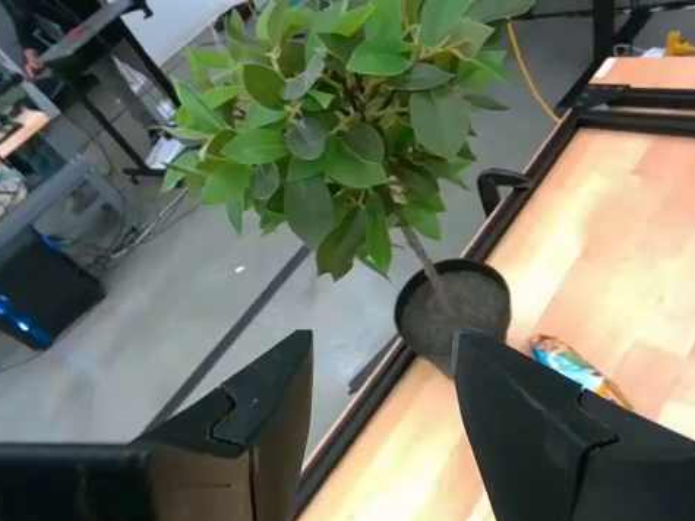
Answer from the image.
From the fingertips, how would one move along the gripper's axes to arrive at the plant seen at (331, 119)? No need to be exact. Answer in a sentence.
13 mm to the left, 44 mm up and 164 mm forward to get there.
